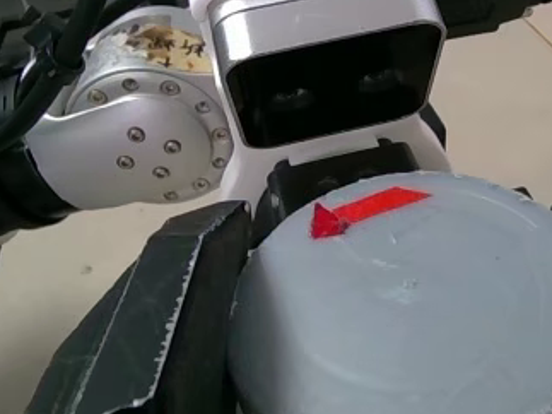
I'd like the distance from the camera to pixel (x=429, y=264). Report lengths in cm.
8.4 centimetres

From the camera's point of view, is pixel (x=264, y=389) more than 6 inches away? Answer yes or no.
no

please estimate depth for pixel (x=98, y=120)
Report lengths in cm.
22.4 centimetres

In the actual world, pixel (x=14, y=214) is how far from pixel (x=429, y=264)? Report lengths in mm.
209 millimetres

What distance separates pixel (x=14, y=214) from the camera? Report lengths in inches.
10.2 inches

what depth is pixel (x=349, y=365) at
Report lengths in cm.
7.5 centimetres

